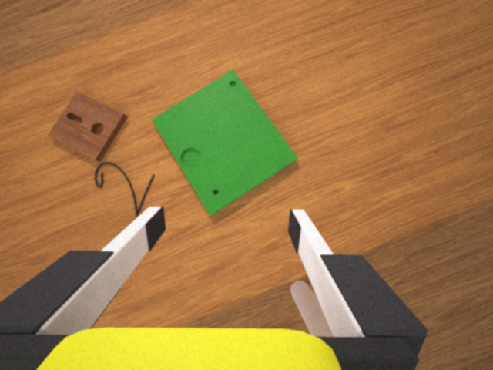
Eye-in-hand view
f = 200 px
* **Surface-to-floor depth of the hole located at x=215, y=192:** 6 mm
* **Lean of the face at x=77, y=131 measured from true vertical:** 90°
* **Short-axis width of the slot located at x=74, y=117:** 12 mm
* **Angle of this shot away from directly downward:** 9°
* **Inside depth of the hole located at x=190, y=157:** 5 mm
